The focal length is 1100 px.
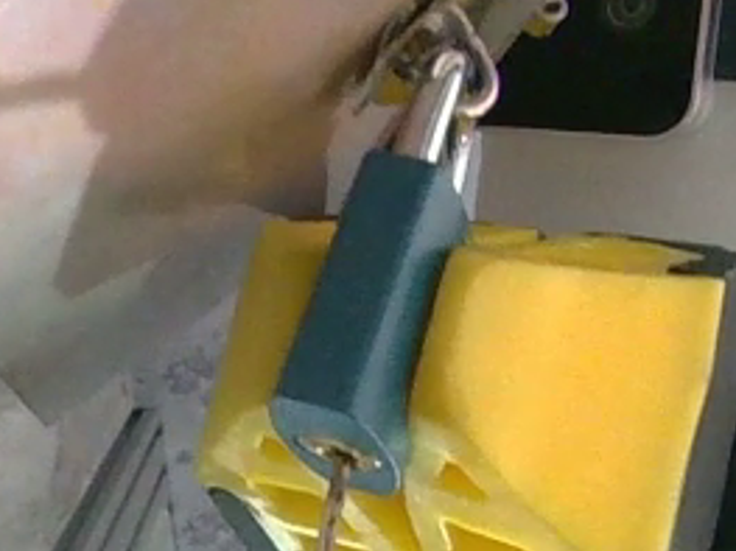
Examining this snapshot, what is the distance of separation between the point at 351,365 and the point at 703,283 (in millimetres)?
41

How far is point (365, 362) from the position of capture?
0.303ft

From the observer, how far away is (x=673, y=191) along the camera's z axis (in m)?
0.19

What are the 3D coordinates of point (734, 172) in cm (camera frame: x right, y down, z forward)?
(6.0, -1.7, 18.7)

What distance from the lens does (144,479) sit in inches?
26.93

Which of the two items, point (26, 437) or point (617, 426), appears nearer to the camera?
point (617, 426)

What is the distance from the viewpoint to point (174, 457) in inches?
29.82

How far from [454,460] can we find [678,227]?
101 mm

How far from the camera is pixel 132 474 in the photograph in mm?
659

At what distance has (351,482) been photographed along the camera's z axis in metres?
0.11

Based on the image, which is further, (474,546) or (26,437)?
(26,437)

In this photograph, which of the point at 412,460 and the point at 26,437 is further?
the point at 26,437

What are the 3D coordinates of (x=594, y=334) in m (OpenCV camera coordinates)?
(0.021, 0.006, 0.105)

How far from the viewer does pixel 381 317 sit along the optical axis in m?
0.09

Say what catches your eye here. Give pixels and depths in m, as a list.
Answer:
- blue padlock (373, 306): 0.094 m

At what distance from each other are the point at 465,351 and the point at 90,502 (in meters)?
0.50

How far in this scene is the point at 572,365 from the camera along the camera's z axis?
10.3 centimetres

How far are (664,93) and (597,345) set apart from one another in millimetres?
83
